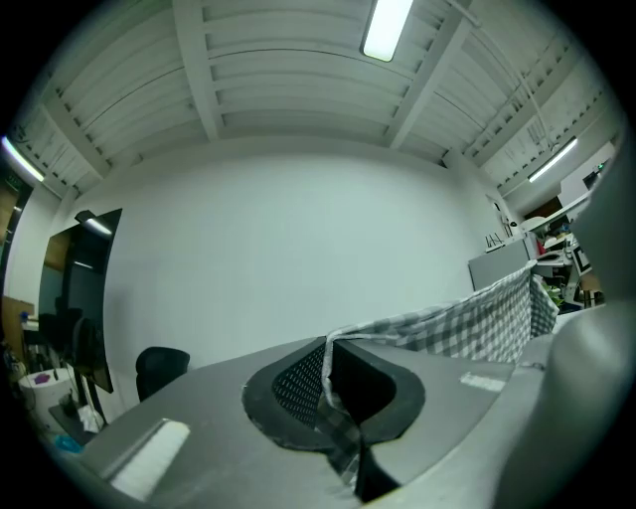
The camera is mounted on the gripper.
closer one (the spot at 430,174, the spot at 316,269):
The spot at 316,269.
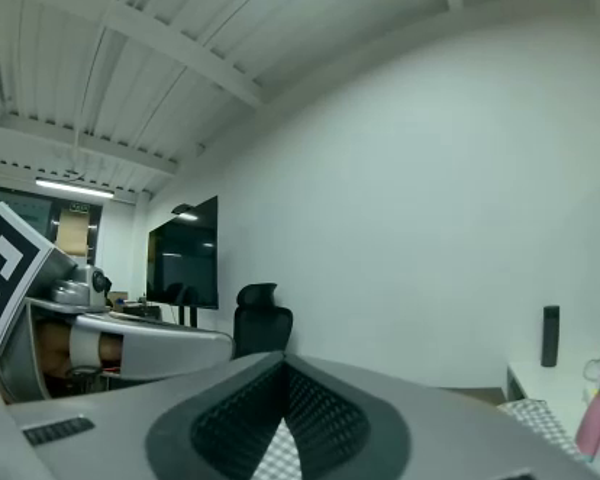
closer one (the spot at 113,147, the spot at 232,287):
The spot at 232,287.
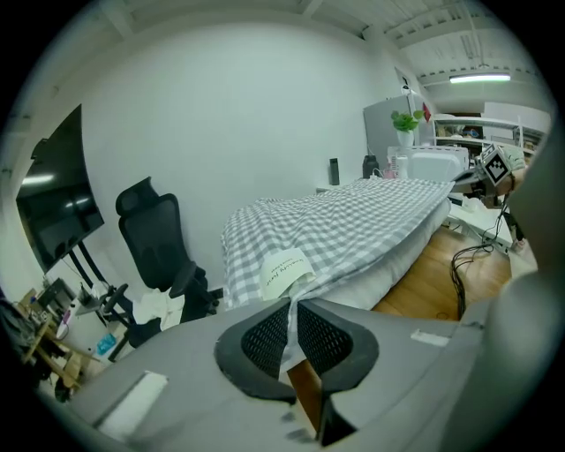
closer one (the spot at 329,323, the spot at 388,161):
The spot at 329,323.
